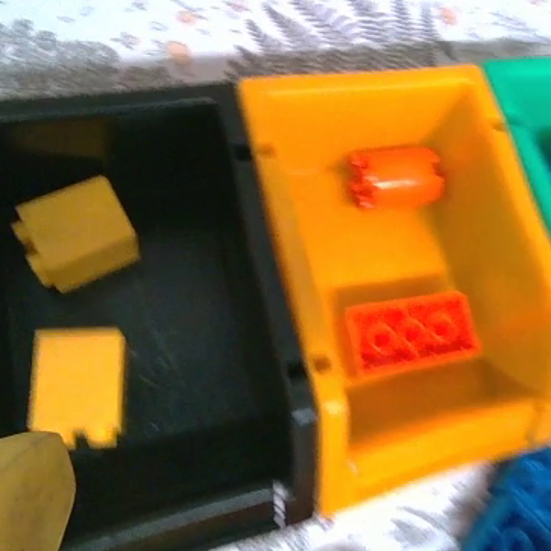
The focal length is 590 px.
(1) Compared with the yellow lego located at 76,231, is the adjoining orange-yellow bin located at 477,242 the object that calls for a wider grip from the robot hand?
Solution: yes
(2) Suppose the image is mirrored across its vertical midline. Is the adjoining orange-yellow bin located at 477,242 then right or left of centre?
Solution: left
(3) With the least rotation, the arm should get the adjoining orange-yellow bin located at 477,242 off the edge of the image. Should the camera yaw left or right?
Solution: left
(4) Starting at the middle of the photo, does the path to the yellow lego located at 76,231 head away from or towards the right border?
Solution: away from
